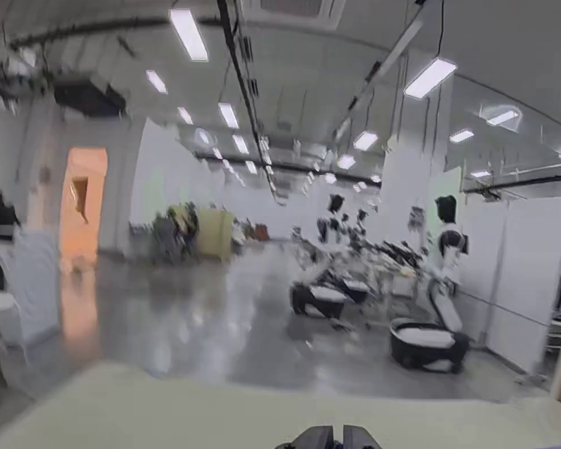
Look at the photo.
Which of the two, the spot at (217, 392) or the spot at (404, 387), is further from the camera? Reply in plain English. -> Out of the spot at (217, 392) and the spot at (404, 387), the one further from the camera is the spot at (404, 387).
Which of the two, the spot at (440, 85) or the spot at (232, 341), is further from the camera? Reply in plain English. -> Out of the spot at (440, 85) and the spot at (232, 341), the one further from the camera is the spot at (440, 85).
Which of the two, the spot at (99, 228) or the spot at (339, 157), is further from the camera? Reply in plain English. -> Out of the spot at (99, 228) and the spot at (339, 157), the one further from the camera is the spot at (339, 157).
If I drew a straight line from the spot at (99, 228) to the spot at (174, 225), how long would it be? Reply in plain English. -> The segment joining the spot at (99, 228) and the spot at (174, 225) has a length of 1.84 m.
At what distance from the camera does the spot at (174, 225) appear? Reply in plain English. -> The camera is separated from the spot at (174, 225) by 7.10 m.
